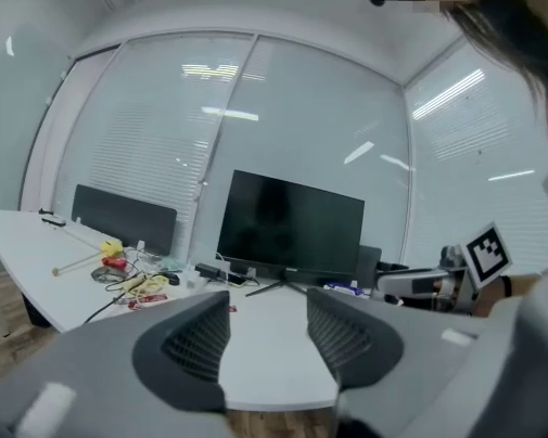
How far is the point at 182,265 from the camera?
660mm

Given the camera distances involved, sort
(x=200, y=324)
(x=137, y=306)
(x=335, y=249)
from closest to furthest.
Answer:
(x=200, y=324), (x=137, y=306), (x=335, y=249)

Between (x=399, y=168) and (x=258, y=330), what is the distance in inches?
46.92

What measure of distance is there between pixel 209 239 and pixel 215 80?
93.3 cm

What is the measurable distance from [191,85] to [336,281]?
4.580ft

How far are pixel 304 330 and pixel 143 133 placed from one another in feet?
3.886

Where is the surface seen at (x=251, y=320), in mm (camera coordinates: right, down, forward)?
(-62, 284, 414)

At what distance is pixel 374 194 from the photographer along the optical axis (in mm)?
874

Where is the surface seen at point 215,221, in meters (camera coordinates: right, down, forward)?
(-0.283, 0.014, 0.760)

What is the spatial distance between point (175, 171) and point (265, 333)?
80.2 cm

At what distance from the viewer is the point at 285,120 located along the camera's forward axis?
81.1 centimetres

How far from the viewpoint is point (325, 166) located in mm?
835

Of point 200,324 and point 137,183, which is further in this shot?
point 137,183

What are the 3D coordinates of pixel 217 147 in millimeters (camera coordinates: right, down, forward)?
(-289, -365, 767)

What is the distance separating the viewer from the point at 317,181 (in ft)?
2.718

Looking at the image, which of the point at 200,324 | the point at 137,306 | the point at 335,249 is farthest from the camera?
the point at 335,249

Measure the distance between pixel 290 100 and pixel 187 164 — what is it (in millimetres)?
684

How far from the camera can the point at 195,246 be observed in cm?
74.4

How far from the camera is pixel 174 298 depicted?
15.70 inches

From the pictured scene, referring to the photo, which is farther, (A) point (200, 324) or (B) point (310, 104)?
(B) point (310, 104)

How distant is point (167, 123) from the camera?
0.726m

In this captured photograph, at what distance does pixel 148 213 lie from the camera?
0.674m

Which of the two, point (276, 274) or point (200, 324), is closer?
point (200, 324)
